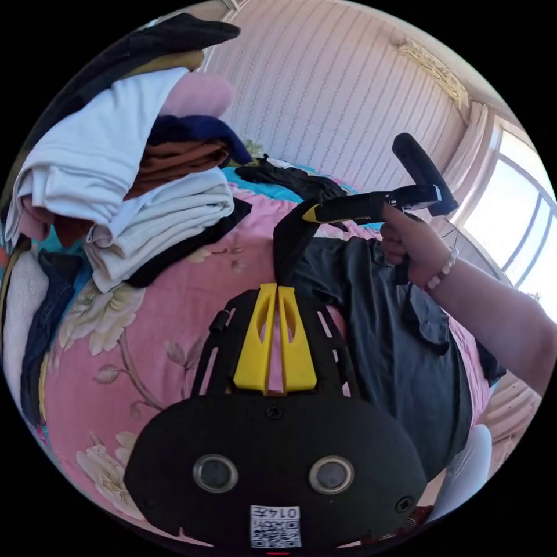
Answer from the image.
- Which one's further back, the pink floral bed at x=150, y=325 or the dark green short sleeve at x=400, y=348?
A: the dark green short sleeve B: the pink floral bed
- A: the dark green short sleeve
- Work out how far the point at x=162, y=386 is from the camera's viewpoint.
A: 4.9 inches B: 2.7 inches
- A: 4.9 inches
- How far away from the viewer does the point at x=254, y=342 sit?
A: 5.0 inches B: 1.8 inches C: 3.0 inches D: 8.2 inches
- C: 3.0 inches
- Depth to the point at x=406, y=324, please.
A: 20.7 inches B: 12.2 inches
- B: 12.2 inches
- Tell me the distance from the viewpoint to the point at x=259, y=192.
A: 21.1 inches B: 4.8 inches C: 10.1 inches D: 44.0 inches
- A: 21.1 inches
- Distance of the point at x=257, y=225 from the lens?
A: 14.3 inches B: 7.0 inches C: 29.3 inches
- A: 14.3 inches
